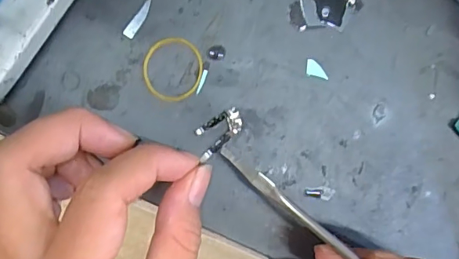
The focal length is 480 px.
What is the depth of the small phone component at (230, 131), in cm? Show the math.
Endpoints: (199, 158), (242, 122)
Real span ≈ 2.7 cm
Span in pixels = sqrt((242 - 199)^2 + (158 - 122)^2) = 56 px
Depth = focal length * real span / span in pixels = 480 * 2.7 / 56 = 23.1 cm
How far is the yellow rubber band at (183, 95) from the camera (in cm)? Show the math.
Endpoints: (173, 37), (173, 101)
Real span ≈ 3.0 cm
Span in pixels = 101 - 37 = 64 px
Depth = focal length * real span / span in pixels = 480 * 3.0 / 64 = 22.5 cm
